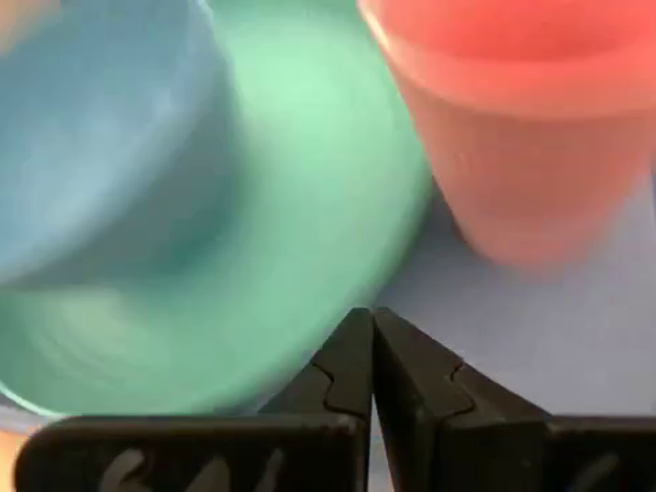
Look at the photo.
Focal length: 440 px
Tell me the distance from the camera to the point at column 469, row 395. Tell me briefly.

Roughly 2.5 in from the viewpoint.

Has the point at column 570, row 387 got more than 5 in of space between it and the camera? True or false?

true

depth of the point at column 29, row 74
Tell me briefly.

Looks like 7.8 in.

